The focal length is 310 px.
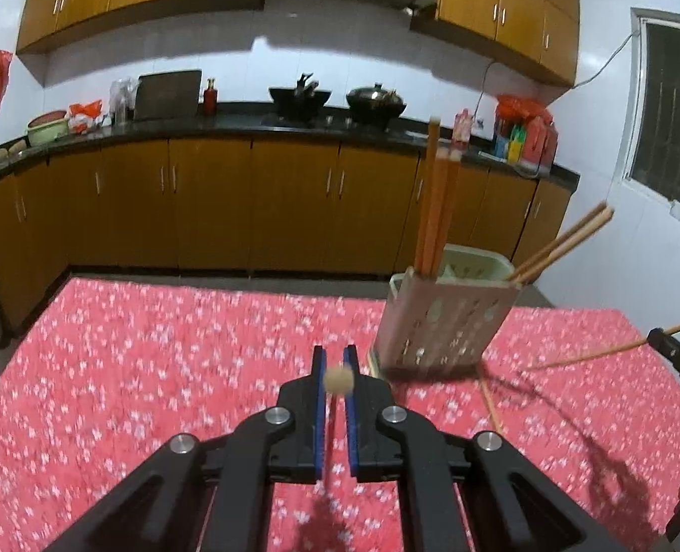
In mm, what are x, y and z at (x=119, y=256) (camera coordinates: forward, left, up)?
(1353, 1188, 107)

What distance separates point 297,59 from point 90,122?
1356 millimetres

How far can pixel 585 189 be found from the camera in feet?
4.79

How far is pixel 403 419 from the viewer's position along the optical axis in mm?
75

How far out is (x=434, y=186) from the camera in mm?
179

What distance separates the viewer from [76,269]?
1352 mm

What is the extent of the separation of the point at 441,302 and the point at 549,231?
6.470 feet

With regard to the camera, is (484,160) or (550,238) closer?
(484,160)

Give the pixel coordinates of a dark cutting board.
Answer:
(167, 93)

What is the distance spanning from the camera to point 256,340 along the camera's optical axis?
1.185 feet

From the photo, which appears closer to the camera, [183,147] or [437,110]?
[183,147]

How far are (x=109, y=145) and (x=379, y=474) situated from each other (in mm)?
1600

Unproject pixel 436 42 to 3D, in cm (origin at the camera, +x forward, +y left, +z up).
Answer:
(149.6, -62.8, 150.8)

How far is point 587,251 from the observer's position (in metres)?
1.48

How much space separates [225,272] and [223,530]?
1658 mm

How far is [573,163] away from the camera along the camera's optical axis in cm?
153.8

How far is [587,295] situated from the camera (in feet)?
4.85

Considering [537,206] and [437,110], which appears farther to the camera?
[437,110]

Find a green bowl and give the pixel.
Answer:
(47,128)
